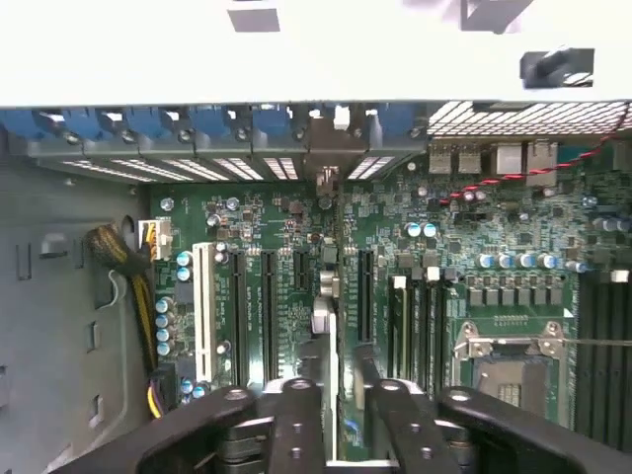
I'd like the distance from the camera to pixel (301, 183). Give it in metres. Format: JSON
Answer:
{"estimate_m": 0.248}
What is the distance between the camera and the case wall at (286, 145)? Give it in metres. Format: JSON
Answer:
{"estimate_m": 0.140}
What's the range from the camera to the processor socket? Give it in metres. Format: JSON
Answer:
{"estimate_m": 0.253}
